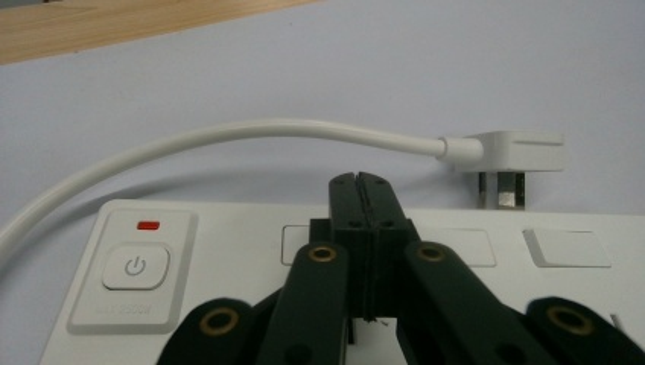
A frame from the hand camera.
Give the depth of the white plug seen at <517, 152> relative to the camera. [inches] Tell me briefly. 5.2 inches from the camera.
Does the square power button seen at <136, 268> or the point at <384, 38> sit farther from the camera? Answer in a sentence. I think the point at <384, 38>.
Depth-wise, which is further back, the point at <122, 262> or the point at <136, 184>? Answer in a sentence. It would be the point at <136, 184>.
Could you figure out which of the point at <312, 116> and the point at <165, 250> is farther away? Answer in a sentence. It's the point at <312, 116>.
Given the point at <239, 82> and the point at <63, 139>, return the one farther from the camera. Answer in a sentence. The point at <239, 82> is further.
